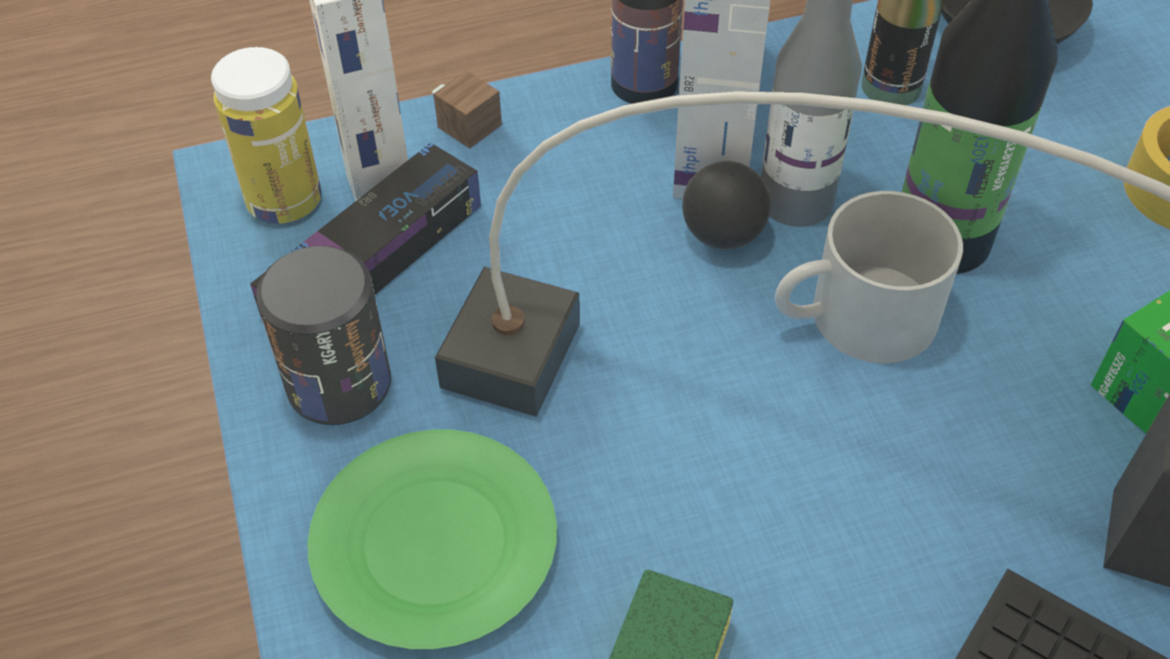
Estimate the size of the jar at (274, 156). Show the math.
Actual size ~ 13.7 cm
Edges: (242, 49), (293, 220)
Size in pixels = sqrt((293 - 242)**2 + (220 - 49)**2) = 178 px
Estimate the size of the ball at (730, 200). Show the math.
Actual size ~ 6.4 cm
Edges: (695, 236), (757, 174)
Size in pixels = sqrt((757 - 695)**2 + (236 - 174)**2) = 88 px
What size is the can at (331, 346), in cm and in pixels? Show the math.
Actual size ~ 12.5 cm
Edges: (301, 248), (354, 421)
Size in pixels = sqrt((354 - 301)**2 + (421 - 248)**2) = 181 px
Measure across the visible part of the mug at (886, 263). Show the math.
Actual size ~ 12.1 cm
Edges: (834, 346), (927, 201)
Size in pixels = sqrt((927 - 834)**2 + (346 - 201)**2) = 172 px
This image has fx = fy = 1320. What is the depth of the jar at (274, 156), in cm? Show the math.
Depth = focal length * actual size / size in pixels = 1320 * 13.7 / 178 = 101.6 cm
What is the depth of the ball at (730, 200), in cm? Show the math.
Depth = focal length * actual size / size in pixels = 1320 * 6.4 / 88 = 96.0 cm
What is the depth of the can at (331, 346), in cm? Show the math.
Depth = focal length * actual size / size in pixels = 1320 * 12.5 / 181 = 91.2 cm
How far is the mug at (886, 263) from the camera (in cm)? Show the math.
Depth = focal length * actual size / size in pixels = 1320 * 12.1 / 172 = 92.9 cm
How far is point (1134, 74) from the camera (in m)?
1.13
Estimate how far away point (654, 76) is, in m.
1.09
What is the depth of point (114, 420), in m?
1.88
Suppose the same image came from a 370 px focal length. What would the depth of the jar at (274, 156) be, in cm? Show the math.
Depth = focal length * actual size / size in pixels = 370 * 13.7 / 178 = 28.5 cm
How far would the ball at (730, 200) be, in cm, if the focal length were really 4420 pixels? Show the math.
Depth = focal length * actual size / size in pixels = 4420 * 6.4 / 88 = 321.5 cm
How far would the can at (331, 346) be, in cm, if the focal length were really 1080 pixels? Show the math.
Depth = focal length * actual size / size in pixels = 1080 * 12.5 / 181 = 74.6 cm
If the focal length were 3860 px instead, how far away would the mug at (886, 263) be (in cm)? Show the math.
Depth = focal length * actual size / size in pixels = 3860 * 12.1 / 172 = 271.5 cm
